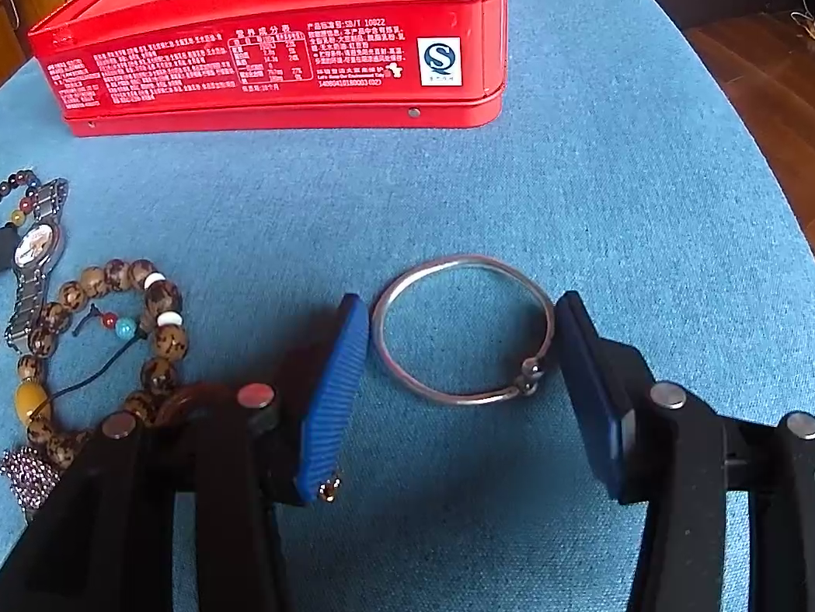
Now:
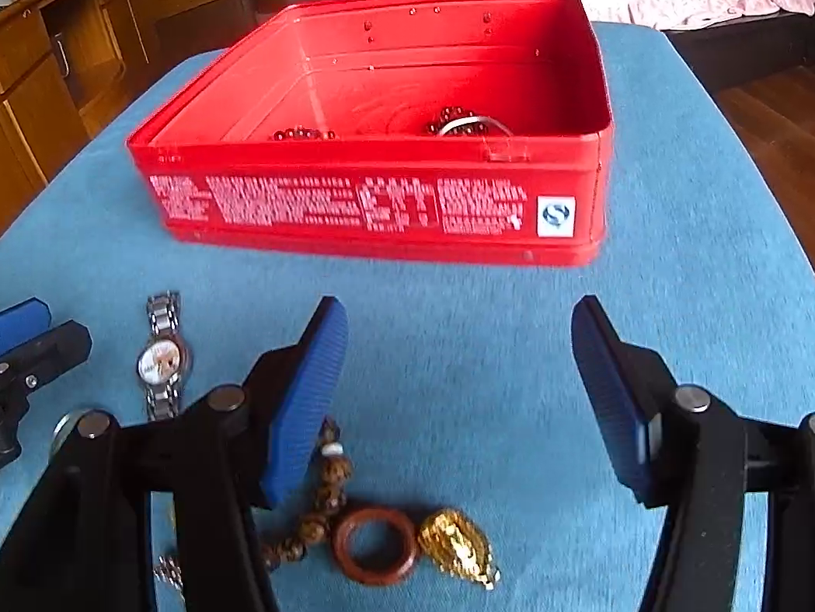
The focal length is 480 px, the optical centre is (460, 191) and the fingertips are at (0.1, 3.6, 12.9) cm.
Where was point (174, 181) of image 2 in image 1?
[68, 67]
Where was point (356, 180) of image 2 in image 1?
[227, 33]
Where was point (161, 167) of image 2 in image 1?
[56, 52]
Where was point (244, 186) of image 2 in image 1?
[127, 58]
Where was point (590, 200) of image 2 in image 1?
[477, 39]
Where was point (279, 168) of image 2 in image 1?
[155, 31]
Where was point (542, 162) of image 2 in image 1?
out of view
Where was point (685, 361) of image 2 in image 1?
[598, 228]
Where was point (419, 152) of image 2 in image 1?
out of view
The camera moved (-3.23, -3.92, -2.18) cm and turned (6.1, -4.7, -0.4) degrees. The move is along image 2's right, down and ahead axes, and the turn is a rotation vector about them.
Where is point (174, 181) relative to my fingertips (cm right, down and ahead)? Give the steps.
In image 1: (68, 67)
Lens distortion: too large to triangulate
Estimated depth ≈ 21.6 cm
Right of the camera ≈ -14.8 cm
Down from the camera ≈ -0.5 cm
From the fingertips = (right, down, depth) − fingertips = (-14.8, -0.5, 21.6) − (0.1, 3.6, 12.9) = (-14.9, -4.1, 8.7) cm
Between the fingers? no
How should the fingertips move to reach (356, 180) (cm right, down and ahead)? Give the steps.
In image 1: (227, 33)
Lens distortion: too large to triangulate
Estimated depth ≈ 19.6 cm
Right of the camera = (x − centre x) × depth / focal length = (356 − 460) × 19.6 / 480 = -4.2 cm
Down from the camera = (y − centre y) × depth / focal length = (180 − 191) × 19.6 / 480 = -0.4 cm
From the fingertips = (right, down, depth) − fingertips = (-4.2, -0.4, 19.6) − (0.1, 3.6, 12.9) = (-4.3, -4.0, 6.7) cm
Between the fingers? no
